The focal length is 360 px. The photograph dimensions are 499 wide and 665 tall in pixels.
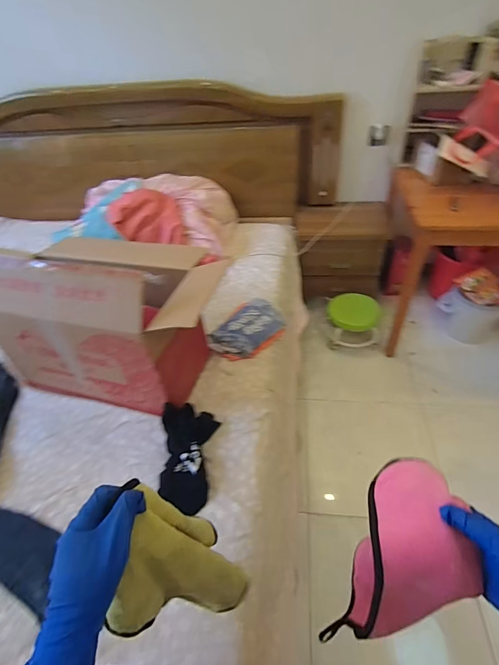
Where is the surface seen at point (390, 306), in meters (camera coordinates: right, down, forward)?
(0.685, -0.126, 1.743)

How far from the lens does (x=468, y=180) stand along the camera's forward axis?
1.516m

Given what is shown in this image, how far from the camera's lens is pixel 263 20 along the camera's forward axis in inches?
81.52

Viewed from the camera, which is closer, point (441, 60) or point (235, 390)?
point (235, 390)

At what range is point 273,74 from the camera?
225.7 centimetres

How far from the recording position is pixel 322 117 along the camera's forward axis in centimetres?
164.7

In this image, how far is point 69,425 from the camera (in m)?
1.069

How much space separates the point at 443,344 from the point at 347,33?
1774 mm

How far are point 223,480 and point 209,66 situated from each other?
2.483 metres

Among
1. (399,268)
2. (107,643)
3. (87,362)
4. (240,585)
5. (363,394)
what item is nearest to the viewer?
(240,585)

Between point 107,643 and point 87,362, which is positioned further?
point 87,362

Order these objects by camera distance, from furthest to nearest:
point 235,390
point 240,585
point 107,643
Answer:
1. point 235,390
2. point 107,643
3. point 240,585

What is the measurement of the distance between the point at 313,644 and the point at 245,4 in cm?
294.2

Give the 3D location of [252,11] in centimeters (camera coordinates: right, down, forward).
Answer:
(1.5, -183.4, 205.9)

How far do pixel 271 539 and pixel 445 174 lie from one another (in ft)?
5.215

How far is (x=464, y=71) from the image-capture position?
57.35 inches

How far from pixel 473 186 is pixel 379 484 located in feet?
5.072

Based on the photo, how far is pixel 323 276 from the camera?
1945 millimetres

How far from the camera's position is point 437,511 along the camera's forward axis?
374mm

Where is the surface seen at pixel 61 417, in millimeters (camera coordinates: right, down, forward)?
(-564, 255, 1082)

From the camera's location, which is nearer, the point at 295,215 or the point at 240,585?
the point at 240,585

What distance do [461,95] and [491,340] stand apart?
107.4cm

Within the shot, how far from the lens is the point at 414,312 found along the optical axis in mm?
1874
